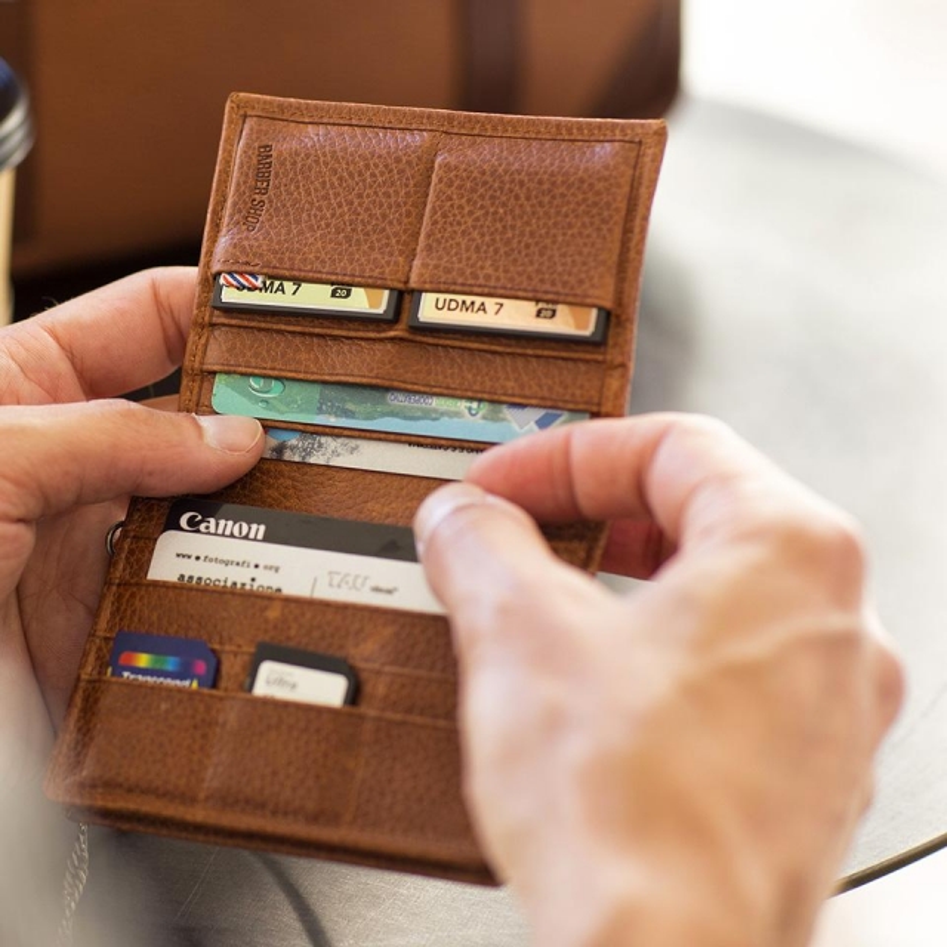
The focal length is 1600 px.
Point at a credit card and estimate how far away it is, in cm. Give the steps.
Position in the image: (381, 410)
Opposite edges: (212, 395), (585, 419)
Apparent span = sqrt((585 - 212)**2 + (419 - 395)**2) = 374 px
Actual span ~ 8.5 cm
Distance from the camera = focal length * actual span / apparent span = 1600 * 8.5 / 374 = 36.4 cm
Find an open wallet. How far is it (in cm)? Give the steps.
Position in the image: (360, 426)
Opposite edges: (206, 841), (490, 119)
Apparent span = sqrt((490 - 206)**2 + (841 - 119)**2) = 776 px
Actual span ~ 17.3 cm
Distance from the camera = focal length * actual span / apparent span = 1600 * 17.3 / 776 = 35.7 cm
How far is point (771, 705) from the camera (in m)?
0.282
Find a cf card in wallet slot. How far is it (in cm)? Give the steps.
Position in the image: (508, 317)
Opposite edges: (412, 308), (604, 324)
Apparent span = sqrt((604 - 412)**2 + (324 - 308)**2) = 193 px
Actual span ~ 4.3 cm
Distance from the camera = focal length * actual span / apparent span = 1600 * 4.3 / 193 = 35.6 cm
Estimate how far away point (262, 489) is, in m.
0.367
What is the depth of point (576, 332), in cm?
35.1
